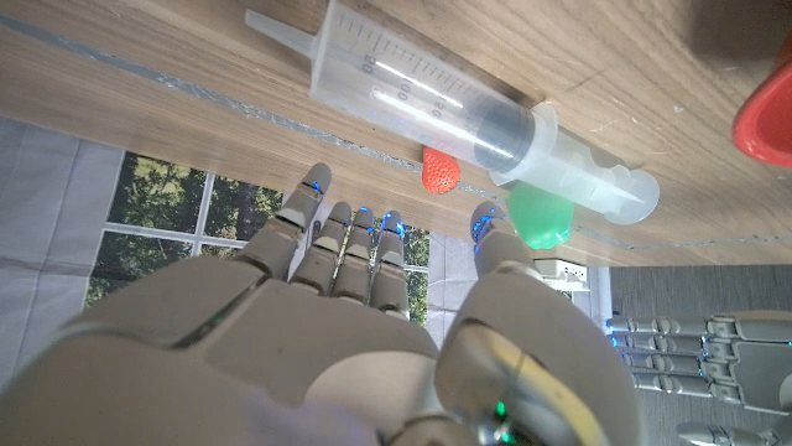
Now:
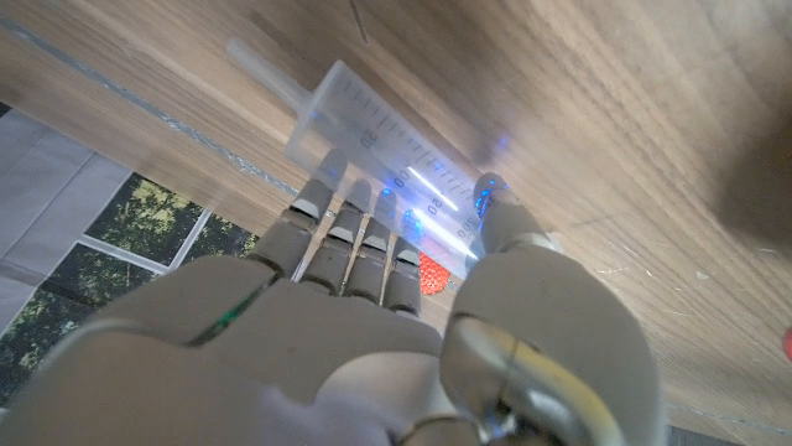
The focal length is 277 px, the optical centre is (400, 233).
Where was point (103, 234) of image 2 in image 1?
[124, 218]
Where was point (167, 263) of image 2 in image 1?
[192, 231]
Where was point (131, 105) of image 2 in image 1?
[122, 73]
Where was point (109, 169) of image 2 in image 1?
[102, 153]
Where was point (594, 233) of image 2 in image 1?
[587, 93]
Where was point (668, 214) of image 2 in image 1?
[649, 56]
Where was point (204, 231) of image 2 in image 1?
[215, 193]
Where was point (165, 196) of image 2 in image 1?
[165, 168]
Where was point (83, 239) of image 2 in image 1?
[108, 226]
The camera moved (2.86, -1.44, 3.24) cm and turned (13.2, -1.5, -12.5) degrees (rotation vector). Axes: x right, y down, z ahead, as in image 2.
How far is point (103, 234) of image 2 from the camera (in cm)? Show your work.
Same point in image 1: (124, 218)
Lens distortion: small
With the camera's turn undone = (124, 218) rotated by (-13.2, 1.5, 12.5) degrees = (143, 224)
Disparity in x = 143 - 103 = 40 px
Pixels from centre = 143 - 400 = -257 px
Depth = (focal length * move right - pixels from centre * move ahead) / disparity = (277 * 2.86 - (-257) * 3.24) / 40 = (792.22 - (-832.68)) / 40 = 1624.9 / 40 = 40.6 cm
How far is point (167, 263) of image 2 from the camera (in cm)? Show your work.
Same point in image 1: (192, 231)
Lens distortion: small
With the camera's turn undone = (192, 231) rotated by (-13.2, 1.5, 12.5) degrees = (200, 250)
Disparity in x = 200 - 167 = 33 px
Pixels from centre = 200 - 400 = -200 px
Depth = (focal length * move right - pixels from centre * move ahead) / disparity = (277 * 2.86 - (-200) * 3.24) / 33 = (792.22 - (-648)) / 33 = 1440.22 / 33 = 43.6 cm
